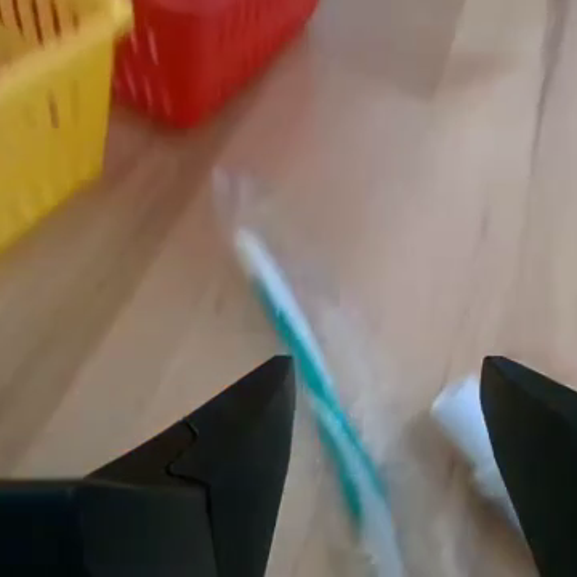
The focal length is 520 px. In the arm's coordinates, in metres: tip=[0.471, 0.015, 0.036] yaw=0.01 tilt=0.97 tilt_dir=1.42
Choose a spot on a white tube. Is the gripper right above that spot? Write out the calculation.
White tube: at (470, 431)
Spot straight below the gripper: (353, 439)
Offset right in the picture ≈ 0.032 m
Offset up in the picture ≈ 0.003 m
Picture right, in the arm's axes = (cos(yaw), sin(yaw)) = (cos(0.01), sin(0.01)) = (1.000, 0.010)
Picture up, in the arm's axes = (-sin(yaw), cos(yaw)) = (-0.010, 1.000)
Move = offset right · picture right + offset up · picture up = 0.032 · (1.000, 0.010) + 0.003 · (-0.010, 1.000) = (0.032, 0.003) m
Goal = tip + move = (0.471, 0.015) + (0.032, 0.003) = (0.503, 0.018) m
Distance to move = √(0.032² + 0.003²) = 0.032 m
Lined up (within 0.02 m)? 0.032 ≥ 0.02, so no
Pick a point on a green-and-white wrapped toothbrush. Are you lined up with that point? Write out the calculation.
Green-and-white wrapped toothbrush: at (306, 377)
Spot straight below the gripper: (353, 439)
Offset right in the picture ≈ -0.013 m
Offset up in the picture ≈ 0.016 m
Picture right, in the arm's axes = (cos(yaw), sin(yaw)) = (cos(0.01), sin(0.01)) = (1.000, 0.010)
Picture up, in the arm's axes = (-sin(yaw), cos(yaw)) = (-0.010, 1.000)
Move = offset right · picture right + offset up · picture up = -0.013 · (1.000, 0.010) + 0.016 · (-0.010, 1.000) = (-0.013, 0.016) m
Goal = tip + move = (0.471, 0.015) + (-0.013, 0.016) = (0.458, 0.031) m
Distance to move = √((-0.013)² + 0.016²) = 0.021 m
Lined up (within 0.02 m)? 0.021 ≥ 0.02, so no
